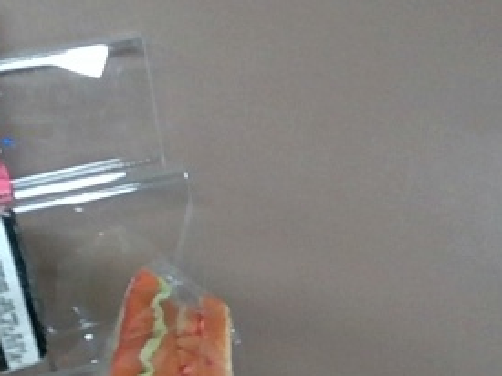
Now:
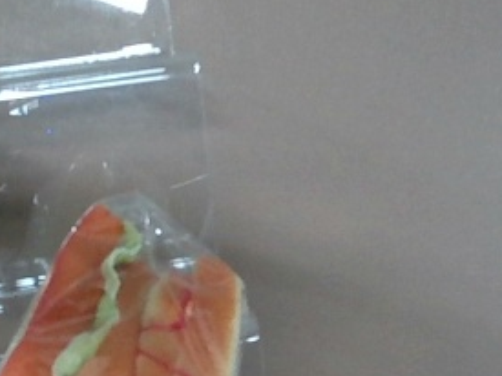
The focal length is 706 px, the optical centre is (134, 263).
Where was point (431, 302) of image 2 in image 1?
[357, 318]
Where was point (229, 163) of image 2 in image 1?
[205, 229]
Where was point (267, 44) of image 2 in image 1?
[226, 146]
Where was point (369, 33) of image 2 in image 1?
[295, 133]
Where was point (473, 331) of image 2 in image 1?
[390, 337]
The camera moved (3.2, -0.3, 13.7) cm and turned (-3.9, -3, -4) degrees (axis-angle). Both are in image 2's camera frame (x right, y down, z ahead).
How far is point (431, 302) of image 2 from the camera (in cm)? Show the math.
In image 1: (357, 318)
Lens distortion: small
With the camera's turn undone = (357, 318) rotated by (3.9, 3, 4) degrees = (395, 287)
Parallax in x = 395 − 431 = -36 px
Pixels from centre = 395 − 134 = 261 px
Depth = (focal length × move right − pixels from centre × move ahead) ÷ parallax = (706 × 3.2 − 261 × 13.7) ÷ (-36) = (2259.2 − 3575.7) ÷ (-36) = -1316.5 ÷ (-36) = 36.6 cm
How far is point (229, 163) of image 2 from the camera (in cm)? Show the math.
In image 1: (205, 229)
Lens distortion: small
With the camera's turn undone = (205, 229) rotated by (3.9, 3, 4) degrees = (247, 187)
Parallax in y = 187 − 163 = 24 px
Pixels from centre = 187 − 263 = -76 px
Depth = (focal length × move down − pixels from centre × move ahead) ÷ parallax = (706 × (-0.3) − (-76) × 13.7) ÷ 24 = (-211.8 − (-1041.2)) ÷ 24 = 829.4 ÷ 24 = 34.6 cm
